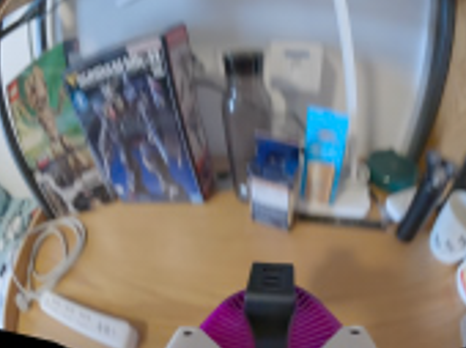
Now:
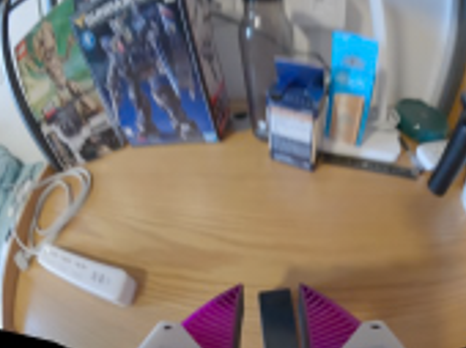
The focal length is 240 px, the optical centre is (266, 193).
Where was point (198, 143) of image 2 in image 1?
[185, 204]
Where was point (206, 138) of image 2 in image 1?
[193, 199]
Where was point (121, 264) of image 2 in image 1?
[124, 316]
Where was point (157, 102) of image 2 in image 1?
[147, 167]
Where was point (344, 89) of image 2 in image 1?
[317, 157]
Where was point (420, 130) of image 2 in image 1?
[390, 182]
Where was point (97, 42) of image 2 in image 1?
[89, 103]
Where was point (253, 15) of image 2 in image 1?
[235, 91]
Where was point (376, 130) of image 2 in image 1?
[348, 187]
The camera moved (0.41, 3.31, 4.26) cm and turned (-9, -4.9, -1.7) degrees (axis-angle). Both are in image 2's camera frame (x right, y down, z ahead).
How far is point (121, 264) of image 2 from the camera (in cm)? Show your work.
Same point in image 1: (124, 316)
Lens distortion: too large to triangulate
Estimated depth ≈ 27.1 cm
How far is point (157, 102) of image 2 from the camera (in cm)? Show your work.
Same point in image 1: (147, 167)
Lens distortion: too large to triangulate
Estimated depth ≈ 32.3 cm
